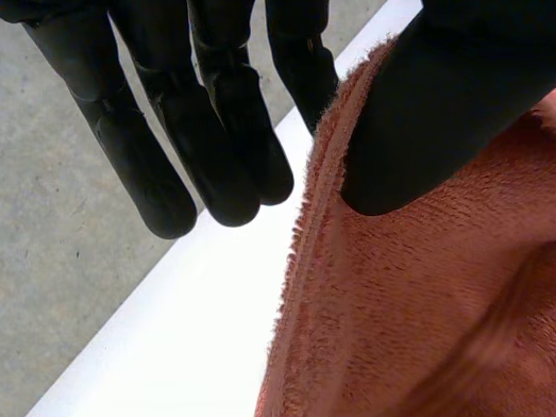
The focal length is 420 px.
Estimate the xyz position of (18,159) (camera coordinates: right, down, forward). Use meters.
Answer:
(-0.359, -0.068, 0.580)

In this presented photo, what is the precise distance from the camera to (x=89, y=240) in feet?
2.051

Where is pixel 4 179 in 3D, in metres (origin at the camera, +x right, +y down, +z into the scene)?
(-0.374, -0.040, 0.573)

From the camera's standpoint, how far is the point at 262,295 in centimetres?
35.7

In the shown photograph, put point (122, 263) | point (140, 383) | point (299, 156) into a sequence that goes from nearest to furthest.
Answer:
point (140, 383) → point (299, 156) → point (122, 263)

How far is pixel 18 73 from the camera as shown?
22.78 inches

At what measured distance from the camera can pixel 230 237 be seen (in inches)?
20.08

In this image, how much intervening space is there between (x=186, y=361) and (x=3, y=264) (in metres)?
0.370

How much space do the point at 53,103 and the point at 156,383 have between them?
43.5cm

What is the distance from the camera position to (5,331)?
57.7 cm

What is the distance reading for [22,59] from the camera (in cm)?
58.1

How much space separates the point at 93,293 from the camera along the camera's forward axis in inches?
24.73

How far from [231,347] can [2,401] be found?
45.8cm

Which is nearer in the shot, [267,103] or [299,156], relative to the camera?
[299,156]

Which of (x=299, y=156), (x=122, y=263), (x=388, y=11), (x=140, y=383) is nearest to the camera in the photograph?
(x=140, y=383)

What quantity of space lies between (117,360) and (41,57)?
427mm

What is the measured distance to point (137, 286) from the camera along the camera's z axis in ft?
2.144

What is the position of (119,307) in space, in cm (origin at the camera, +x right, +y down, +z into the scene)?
(-24.7, 15.5, 64.4)

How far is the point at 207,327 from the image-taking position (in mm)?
385

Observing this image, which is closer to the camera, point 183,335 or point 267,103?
point 183,335

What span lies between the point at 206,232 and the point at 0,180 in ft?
0.944

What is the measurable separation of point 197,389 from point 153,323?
0.185 m

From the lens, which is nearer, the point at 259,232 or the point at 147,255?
the point at 259,232
